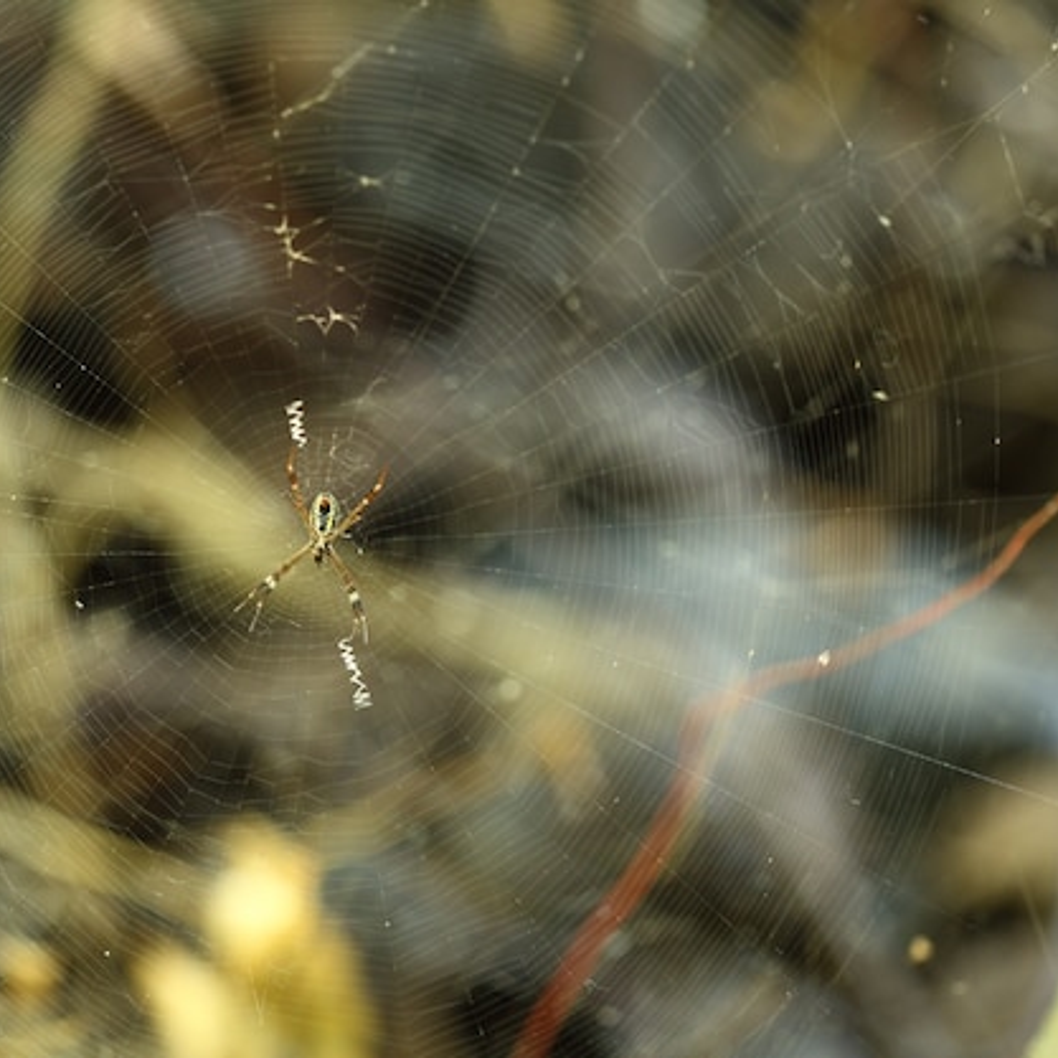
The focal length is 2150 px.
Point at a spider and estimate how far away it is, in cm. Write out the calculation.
Position in the image: (318, 544)
Edge pixels: (252, 630), (331, 496)
Apparent span = sqrt((331 - 252)^2 + (630 - 496)^2) = 156 px
Real span ≈ 2.0 cm
Distance = focal length * real span / apparent span = 2150 * 2.0 / 156 = 27.6 cm
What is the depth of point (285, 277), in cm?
25.2
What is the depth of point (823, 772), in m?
0.243
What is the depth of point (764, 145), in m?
0.236
